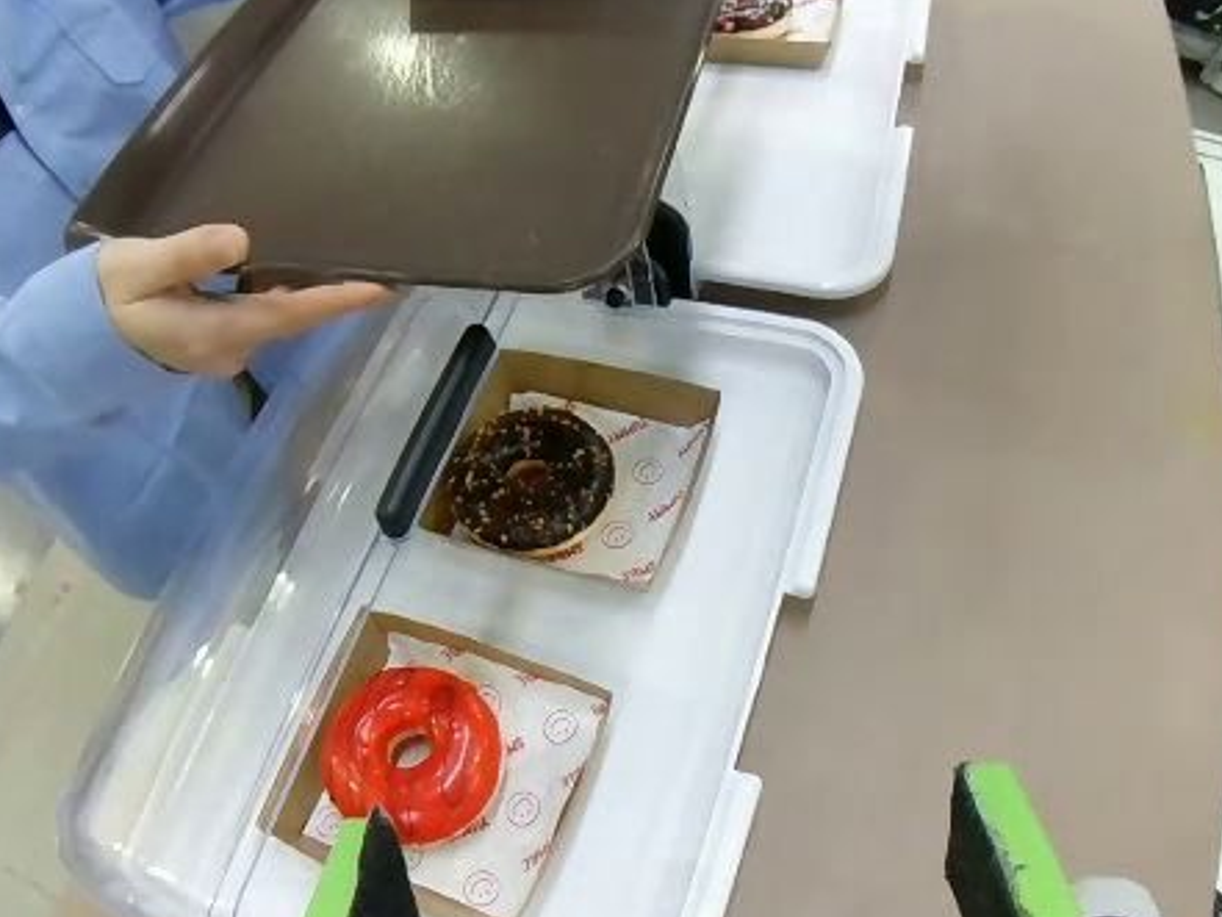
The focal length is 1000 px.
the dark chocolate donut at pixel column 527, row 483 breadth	93 millimetres
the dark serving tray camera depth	461 millimetres
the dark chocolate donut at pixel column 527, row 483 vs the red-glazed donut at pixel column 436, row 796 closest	the red-glazed donut
